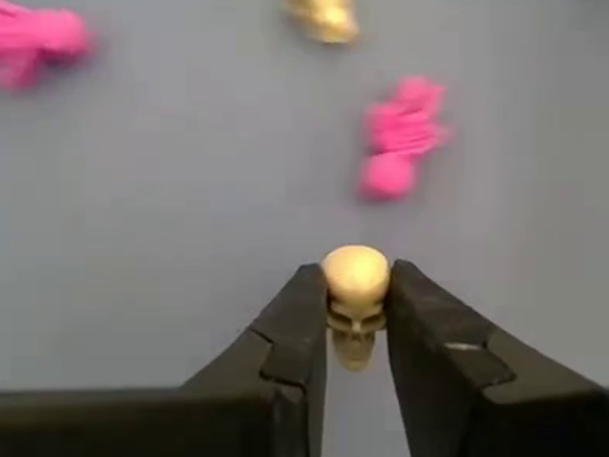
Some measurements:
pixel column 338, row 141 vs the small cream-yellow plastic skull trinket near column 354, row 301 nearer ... The small cream-yellow plastic skull trinket near column 354, row 301.
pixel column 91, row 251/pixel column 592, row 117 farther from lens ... Pixel column 592, row 117.
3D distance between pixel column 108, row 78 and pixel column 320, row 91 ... 2 inches.
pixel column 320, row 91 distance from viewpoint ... 6 inches.
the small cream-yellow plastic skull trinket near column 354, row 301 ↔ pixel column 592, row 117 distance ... 4 inches.
